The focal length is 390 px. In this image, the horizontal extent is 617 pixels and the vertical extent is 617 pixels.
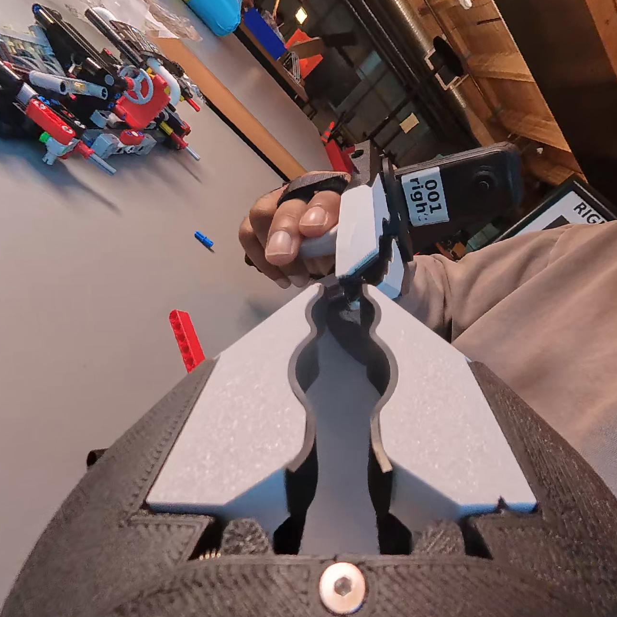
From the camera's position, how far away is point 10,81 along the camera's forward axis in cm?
21.4

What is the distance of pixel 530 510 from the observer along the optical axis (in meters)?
0.06

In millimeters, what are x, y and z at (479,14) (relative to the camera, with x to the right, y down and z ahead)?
(2240, -3774, 4949)

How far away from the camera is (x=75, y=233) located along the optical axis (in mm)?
222

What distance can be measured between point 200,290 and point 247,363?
18.7cm

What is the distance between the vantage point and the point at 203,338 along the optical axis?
239mm

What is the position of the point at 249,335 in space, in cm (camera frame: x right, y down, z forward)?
(-1.5, 0.8, 10.7)

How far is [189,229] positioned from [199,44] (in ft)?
1.84

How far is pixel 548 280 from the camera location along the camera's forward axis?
1.188 feet

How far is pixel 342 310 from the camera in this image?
1.282ft

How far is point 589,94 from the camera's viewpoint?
3.67 m

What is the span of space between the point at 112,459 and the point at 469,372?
0.252 ft

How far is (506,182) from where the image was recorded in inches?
9.62

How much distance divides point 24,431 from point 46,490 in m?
0.02

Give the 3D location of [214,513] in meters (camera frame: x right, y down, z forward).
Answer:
(-0.015, 0.034, 0.063)

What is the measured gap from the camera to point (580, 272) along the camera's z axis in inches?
13.78
